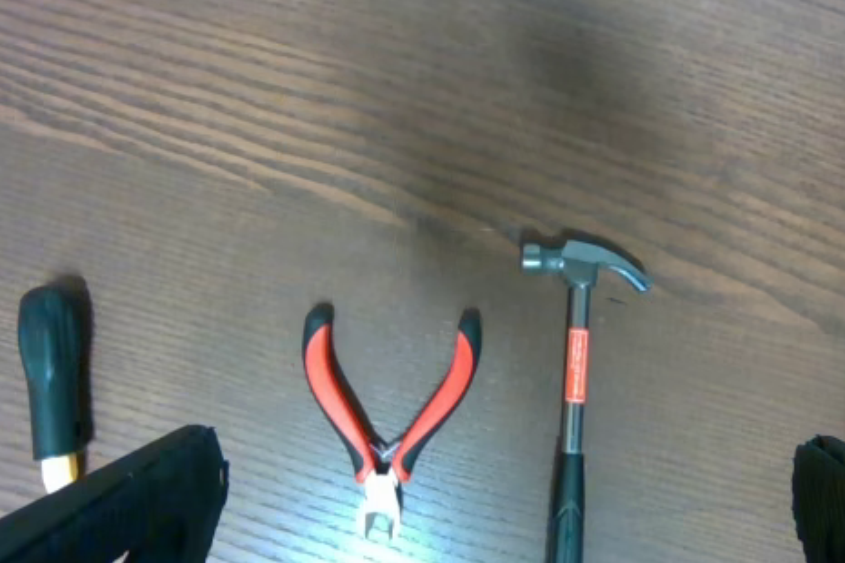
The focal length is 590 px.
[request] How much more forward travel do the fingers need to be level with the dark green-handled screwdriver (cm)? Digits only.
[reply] 13.7
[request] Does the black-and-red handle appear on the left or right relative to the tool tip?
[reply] right
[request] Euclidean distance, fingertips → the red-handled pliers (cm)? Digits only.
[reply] 19.5
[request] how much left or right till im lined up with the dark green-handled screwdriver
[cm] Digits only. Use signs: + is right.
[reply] -20.4
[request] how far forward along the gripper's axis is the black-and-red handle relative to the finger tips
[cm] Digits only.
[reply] 15.3
